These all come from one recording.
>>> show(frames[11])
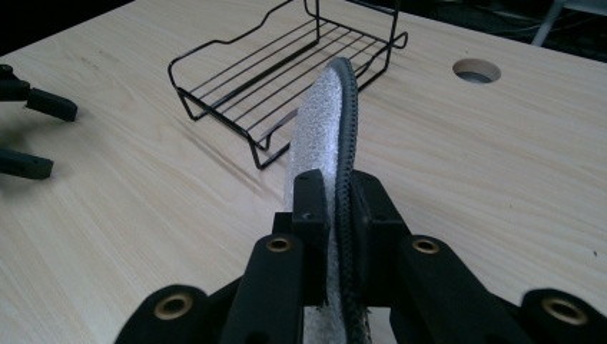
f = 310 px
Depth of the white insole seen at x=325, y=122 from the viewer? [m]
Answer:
Roughly 0.128 metres from the viewpoint.
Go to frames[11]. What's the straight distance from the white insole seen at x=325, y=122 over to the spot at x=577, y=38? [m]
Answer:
Roughly 2.044 metres in a straight line.
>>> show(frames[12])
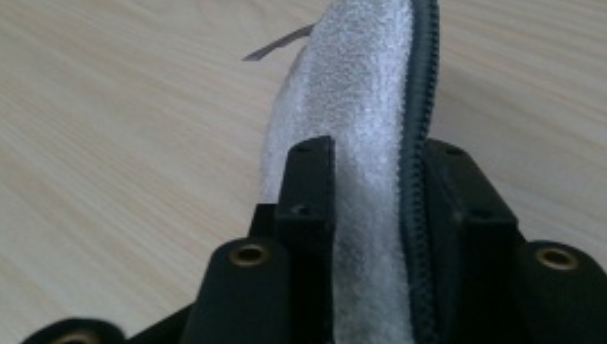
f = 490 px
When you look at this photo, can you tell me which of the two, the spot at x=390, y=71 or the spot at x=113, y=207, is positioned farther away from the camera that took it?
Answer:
The spot at x=113, y=207 is deeper.
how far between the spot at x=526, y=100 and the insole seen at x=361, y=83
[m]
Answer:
Roughly 0.101 metres in a straight line.
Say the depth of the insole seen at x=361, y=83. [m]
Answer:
It's roughly 0.115 metres from the lens.
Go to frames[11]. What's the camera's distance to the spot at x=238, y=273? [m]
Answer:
About 0.218 metres.
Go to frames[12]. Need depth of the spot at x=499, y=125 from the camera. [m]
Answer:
It's roughly 0.182 metres from the lens.
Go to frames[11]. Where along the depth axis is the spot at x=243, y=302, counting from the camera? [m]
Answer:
It's roughly 0.054 metres from the lens.
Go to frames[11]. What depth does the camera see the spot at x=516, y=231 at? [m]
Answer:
Around 0.220 metres.
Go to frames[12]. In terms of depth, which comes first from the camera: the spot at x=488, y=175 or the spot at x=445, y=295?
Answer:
Going with the spot at x=445, y=295.
